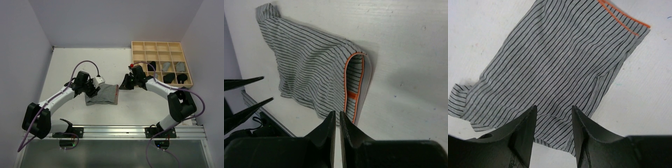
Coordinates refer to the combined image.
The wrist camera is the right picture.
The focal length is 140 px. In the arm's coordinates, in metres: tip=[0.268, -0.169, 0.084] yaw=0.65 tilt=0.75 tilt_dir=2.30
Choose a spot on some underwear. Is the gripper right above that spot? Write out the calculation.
Underwear: pixel (553, 59)
Spot straight below the gripper: (559, 96)
Error right in the picture ≈ -0.011 m
Error up in the picture ≈ 0.057 m
Picture right, in the arm's axes = (cos(yaw), sin(yaw)) = (cos(0.65), sin(0.65)) = (0.796, 0.605)
Picture up, in the arm's axes = (-sin(yaw), cos(yaw)) = (-0.605, 0.796)
Move = error right × picture right + error up × picture up = -0.011 × (0.796, 0.605) + 0.057 × (-0.605, 0.796) = (-0.043, 0.039) m
Target = tip + move = (0.268, -0.169) + (-0.043, 0.039) = (0.225, -0.130) m
Distance to move = √((-0.043)² + 0.039²) = 0.058 m
Lined up (within 0.02 m)? 0.058 ≥ 0.02, so no
